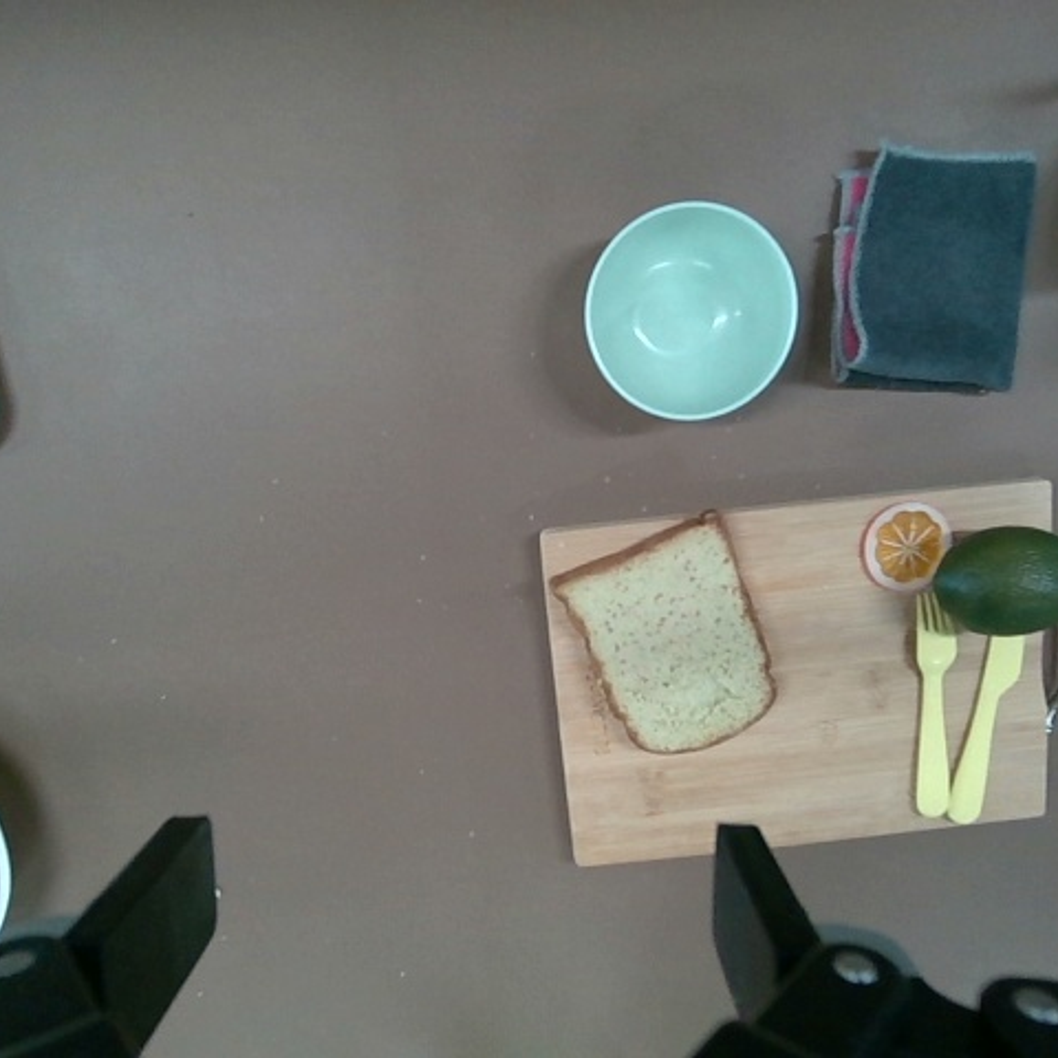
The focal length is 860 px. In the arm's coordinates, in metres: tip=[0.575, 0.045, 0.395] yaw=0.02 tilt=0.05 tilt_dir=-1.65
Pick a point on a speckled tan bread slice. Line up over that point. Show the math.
Speckled tan bread slice: pixel (662, 611)
Where the gripper would land: (508, 520)
Offset right in the picture ~ 0.096 m
Offset up in the picture ~ -0.053 m
Picture right, in the arm's axes = (cos(yaw), sin(yaw)) = (cos(0.02), sin(0.02)) = (1.000, 0.020)
Picture up, in the arm's axes = (-sin(yaw), cos(yaw)) = (-0.020, 1.000)
Move = offset right * picture right + offset up * picture up = 0.096 * (1.000, 0.020) + (-0.053) * (-0.020, 1.000) = (0.097, -0.051) m
New position = tip + move = (0.575, 0.045) + (0.097, -0.051) = (0.672, -0.006) m
Distance to move = sqrt(0.097**2 + (-0.051)**2) = 0.110 m
Lined up to begin with (within 0.02 m)? 0.110 >= 0.02, so no
